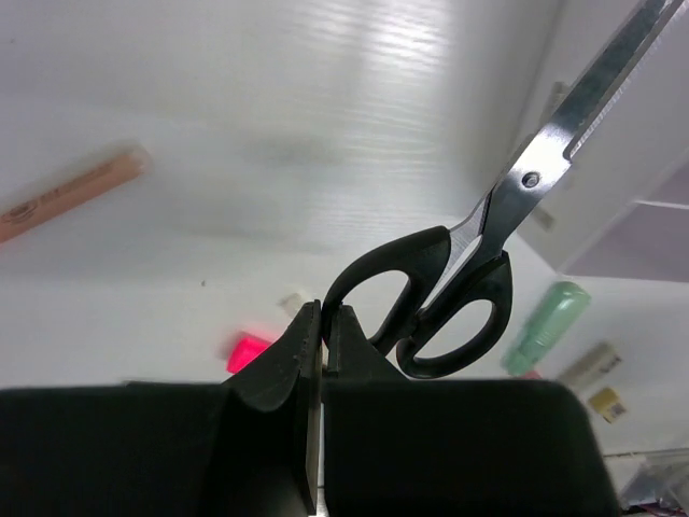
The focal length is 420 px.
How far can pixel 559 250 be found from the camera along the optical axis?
19.1cm

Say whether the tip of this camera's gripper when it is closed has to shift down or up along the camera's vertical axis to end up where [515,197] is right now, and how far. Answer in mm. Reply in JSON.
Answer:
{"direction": "up", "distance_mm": 35}

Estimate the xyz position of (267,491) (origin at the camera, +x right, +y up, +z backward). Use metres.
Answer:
(-0.012, -0.034, -0.060)

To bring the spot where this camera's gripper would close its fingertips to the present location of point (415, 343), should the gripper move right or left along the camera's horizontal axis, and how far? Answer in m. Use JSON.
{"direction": "right", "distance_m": 0.029}

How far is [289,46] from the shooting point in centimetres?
18.5

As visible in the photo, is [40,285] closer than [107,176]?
No

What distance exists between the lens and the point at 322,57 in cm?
19.0

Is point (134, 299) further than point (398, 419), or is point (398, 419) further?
point (134, 299)

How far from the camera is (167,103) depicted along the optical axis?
186 millimetres

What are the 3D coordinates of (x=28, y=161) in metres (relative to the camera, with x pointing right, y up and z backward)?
(-0.143, 0.044, -0.186)

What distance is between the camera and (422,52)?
0.198 meters

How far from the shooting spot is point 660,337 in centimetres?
35.7

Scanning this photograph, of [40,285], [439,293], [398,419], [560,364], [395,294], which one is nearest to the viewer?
[398,419]

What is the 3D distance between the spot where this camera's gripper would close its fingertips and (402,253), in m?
0.039

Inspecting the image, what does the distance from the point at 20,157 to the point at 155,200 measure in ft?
0.186

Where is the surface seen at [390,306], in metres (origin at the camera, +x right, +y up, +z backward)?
(0.027, -0.031, -0.274)

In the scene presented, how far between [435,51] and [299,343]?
162mm

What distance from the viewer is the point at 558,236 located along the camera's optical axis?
0.631 feet

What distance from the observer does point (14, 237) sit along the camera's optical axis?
0.201m

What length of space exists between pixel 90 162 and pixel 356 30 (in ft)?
0.442

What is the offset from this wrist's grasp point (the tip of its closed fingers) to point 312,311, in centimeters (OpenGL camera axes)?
(-0.4, 0.2, 1.8)

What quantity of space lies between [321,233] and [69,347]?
159 mm

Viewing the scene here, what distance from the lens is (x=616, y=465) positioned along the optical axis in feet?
1.491

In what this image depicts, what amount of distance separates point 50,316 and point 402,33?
232 millimetres

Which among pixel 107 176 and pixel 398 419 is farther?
pixel 107 176

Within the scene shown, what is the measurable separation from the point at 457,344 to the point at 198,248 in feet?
0.626

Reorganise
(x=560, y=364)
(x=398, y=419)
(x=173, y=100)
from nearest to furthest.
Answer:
(x=398, y=419) < (x=173, y=100) < (x=560, y=364)
